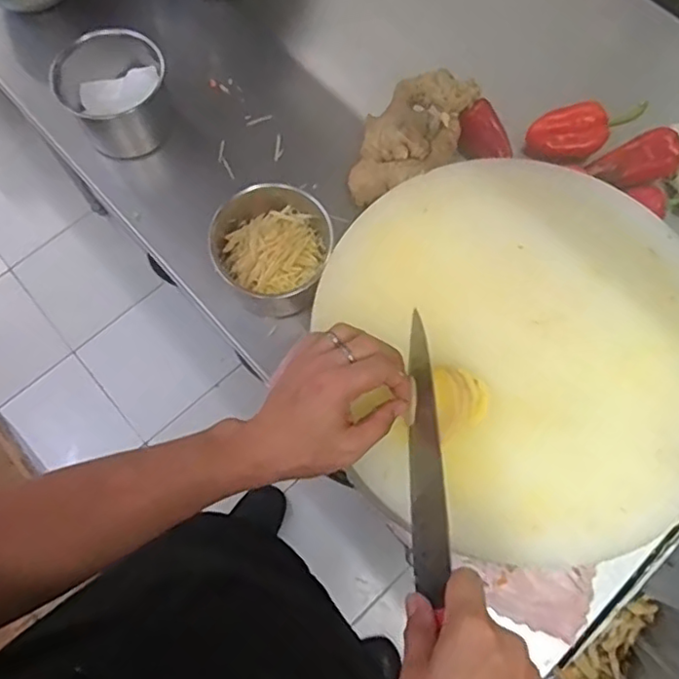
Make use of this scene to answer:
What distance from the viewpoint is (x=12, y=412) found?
1431 mm

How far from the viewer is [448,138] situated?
0.675m

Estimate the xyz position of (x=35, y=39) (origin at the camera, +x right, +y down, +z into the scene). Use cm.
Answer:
(-40.2, -39.7, 77.6)

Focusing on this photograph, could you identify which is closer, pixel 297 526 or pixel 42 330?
pixel 297 526

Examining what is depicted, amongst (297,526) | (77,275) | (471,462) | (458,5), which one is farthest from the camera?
(77,275)

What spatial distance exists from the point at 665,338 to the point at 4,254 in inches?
60.39

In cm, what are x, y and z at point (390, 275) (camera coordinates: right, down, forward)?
(4.6, -5.9, 55.7)

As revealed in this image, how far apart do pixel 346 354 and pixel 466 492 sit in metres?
0.147

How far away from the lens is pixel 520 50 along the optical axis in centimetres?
102.1

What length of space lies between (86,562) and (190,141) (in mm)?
493

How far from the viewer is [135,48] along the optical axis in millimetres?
686

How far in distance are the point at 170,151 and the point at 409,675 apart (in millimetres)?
600

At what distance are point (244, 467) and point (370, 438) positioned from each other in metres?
0.098

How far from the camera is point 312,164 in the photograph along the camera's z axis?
73.7 cm

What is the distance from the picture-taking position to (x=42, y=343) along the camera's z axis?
1.599m

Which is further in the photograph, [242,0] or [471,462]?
[242,0]

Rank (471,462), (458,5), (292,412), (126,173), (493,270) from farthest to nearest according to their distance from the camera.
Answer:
1. (458,5)
2. (126,173)
3. (493,270)
4. (471,462)
5. (292,412)

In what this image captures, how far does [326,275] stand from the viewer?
1.819 feet

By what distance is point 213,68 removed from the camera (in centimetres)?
82.9

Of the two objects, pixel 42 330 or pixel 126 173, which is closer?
pixel 126 173

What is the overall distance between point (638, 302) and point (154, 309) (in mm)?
1196

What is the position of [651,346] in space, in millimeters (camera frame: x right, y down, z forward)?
(261, 4, 527)

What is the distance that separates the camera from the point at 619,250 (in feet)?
1.837
